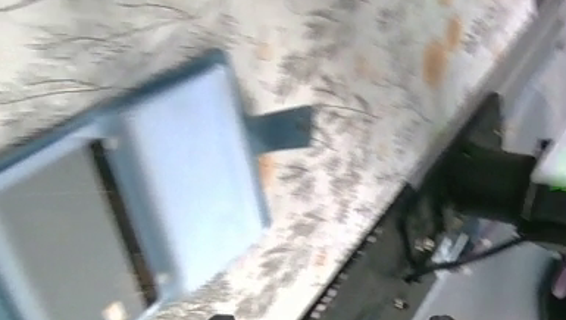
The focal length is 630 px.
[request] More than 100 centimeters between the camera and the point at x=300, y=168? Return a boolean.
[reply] False
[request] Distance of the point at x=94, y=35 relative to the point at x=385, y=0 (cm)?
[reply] Around 23.1 centimeters, point to point.
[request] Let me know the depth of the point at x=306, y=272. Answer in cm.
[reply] Roughly 41.1 centimeters.
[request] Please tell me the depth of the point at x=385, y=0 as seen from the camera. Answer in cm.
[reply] About 44.1 centimeters.
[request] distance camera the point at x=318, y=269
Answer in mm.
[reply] Looks like 420 millimeters.
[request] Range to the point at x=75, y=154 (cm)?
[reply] I'd estimate 25.9 centimeters.
